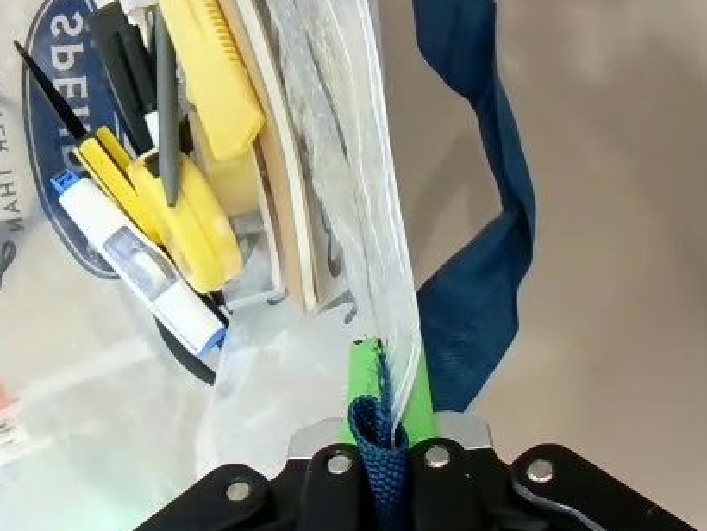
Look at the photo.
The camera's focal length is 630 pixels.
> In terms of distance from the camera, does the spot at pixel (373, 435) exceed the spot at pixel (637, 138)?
No.
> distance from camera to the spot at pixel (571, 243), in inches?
11.2 inches.
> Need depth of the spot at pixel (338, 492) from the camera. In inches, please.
3.8 inches.
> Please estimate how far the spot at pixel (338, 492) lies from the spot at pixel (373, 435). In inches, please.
0.9 inches.
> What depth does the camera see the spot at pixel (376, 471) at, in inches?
4.2 inches.
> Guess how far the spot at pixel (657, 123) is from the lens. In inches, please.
10.2 inches.
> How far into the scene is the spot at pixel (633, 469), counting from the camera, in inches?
11.7 inches.
